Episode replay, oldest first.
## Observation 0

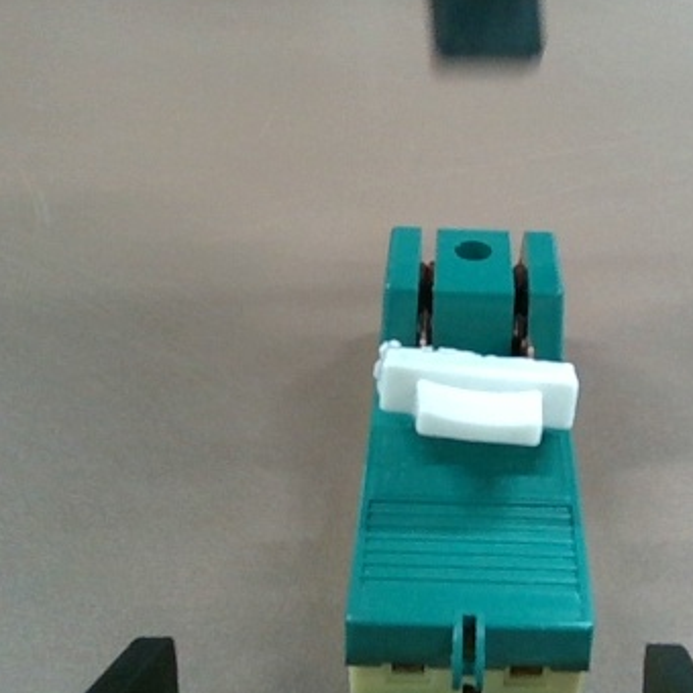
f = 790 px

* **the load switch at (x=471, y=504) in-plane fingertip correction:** 12 millimeters right, then 41 millimeters up
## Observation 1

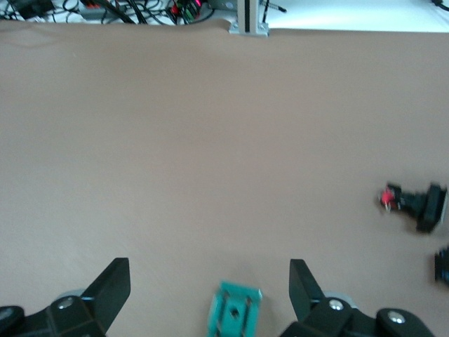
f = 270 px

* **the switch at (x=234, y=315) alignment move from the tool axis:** 17 millimeters right, then 74 millimeters down
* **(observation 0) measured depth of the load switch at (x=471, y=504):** 154 millimeters
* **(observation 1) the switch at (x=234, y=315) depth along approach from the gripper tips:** 73 millimeters
